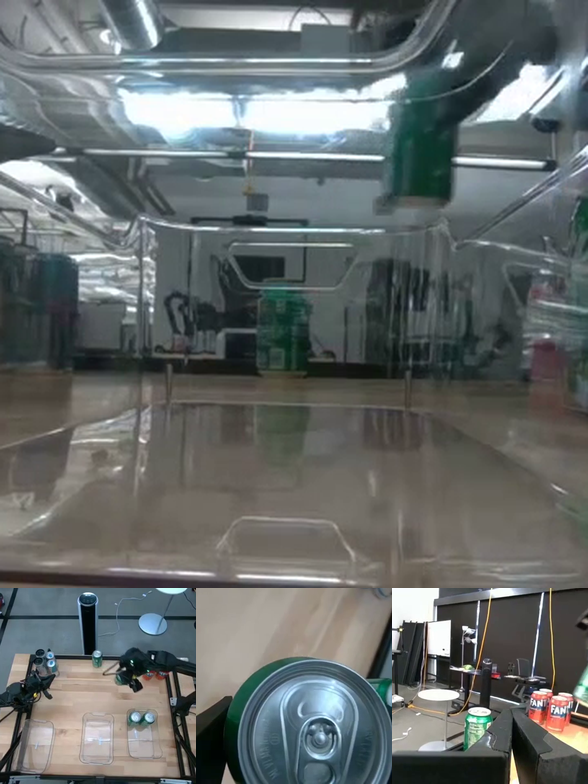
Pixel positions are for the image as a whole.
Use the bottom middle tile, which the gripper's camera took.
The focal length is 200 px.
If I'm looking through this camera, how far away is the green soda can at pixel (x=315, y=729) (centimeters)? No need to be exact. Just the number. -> 7
